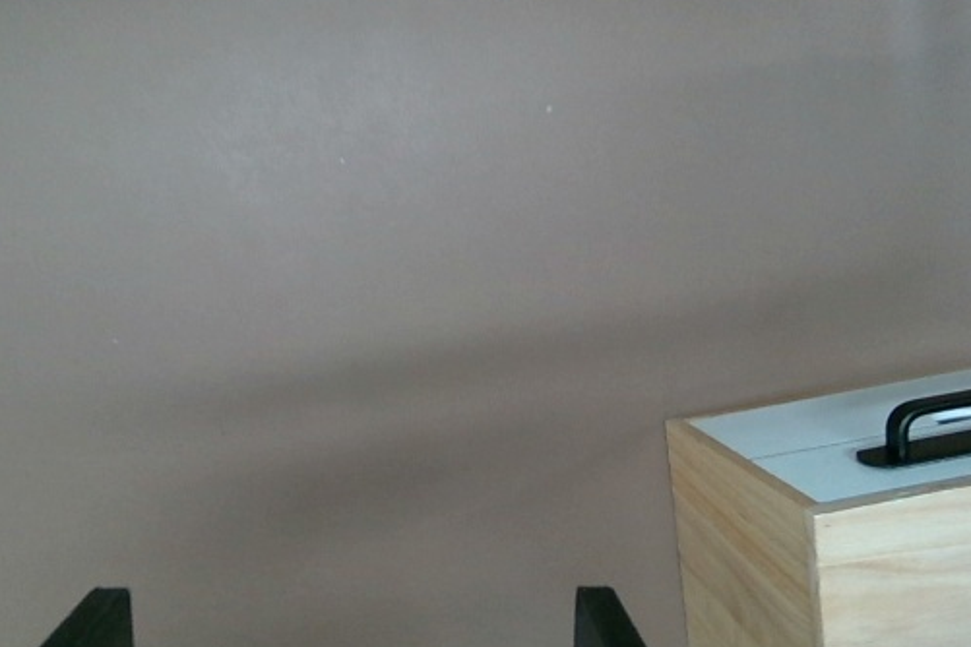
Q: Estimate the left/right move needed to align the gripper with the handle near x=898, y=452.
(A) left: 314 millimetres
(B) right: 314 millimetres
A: (B) right: 314 millimetres
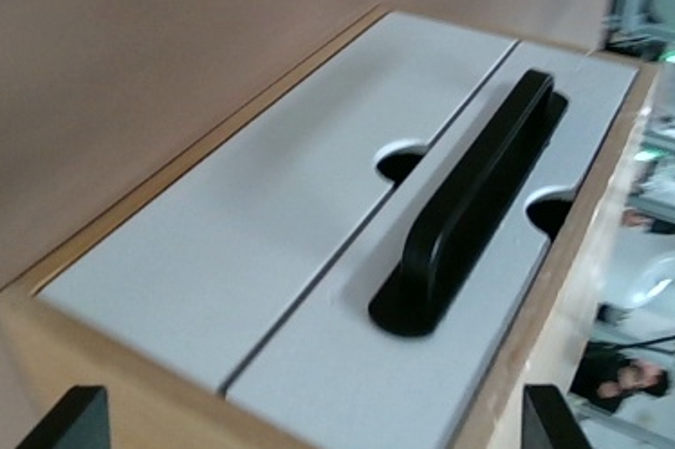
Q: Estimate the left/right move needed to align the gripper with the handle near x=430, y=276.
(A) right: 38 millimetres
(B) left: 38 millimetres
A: (A) right: 38 millimetres
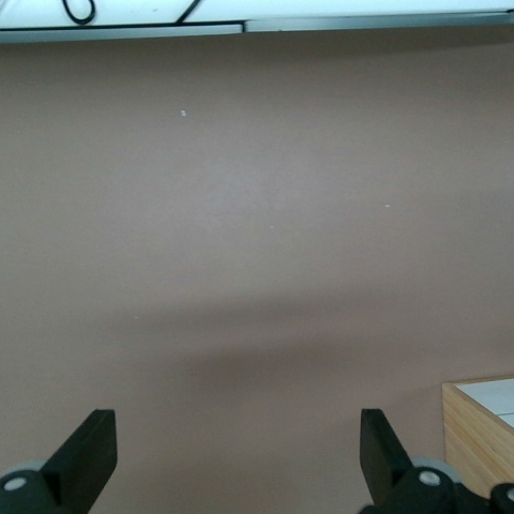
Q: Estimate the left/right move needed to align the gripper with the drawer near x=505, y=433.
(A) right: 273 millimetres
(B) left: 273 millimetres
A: (A) right: 273 millimetres
